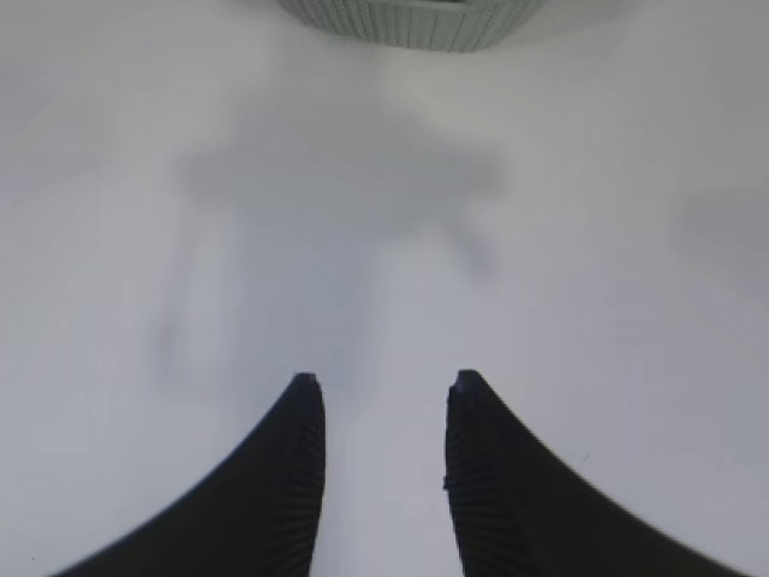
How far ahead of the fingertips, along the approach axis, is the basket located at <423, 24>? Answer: Roughly 0.170 m
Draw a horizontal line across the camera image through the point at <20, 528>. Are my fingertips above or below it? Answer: Above
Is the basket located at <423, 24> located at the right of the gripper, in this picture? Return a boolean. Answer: True
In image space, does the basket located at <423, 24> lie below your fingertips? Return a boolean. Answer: False
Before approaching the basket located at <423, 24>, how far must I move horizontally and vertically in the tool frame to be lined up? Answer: 0.021 m to the right, then 0.062 m up
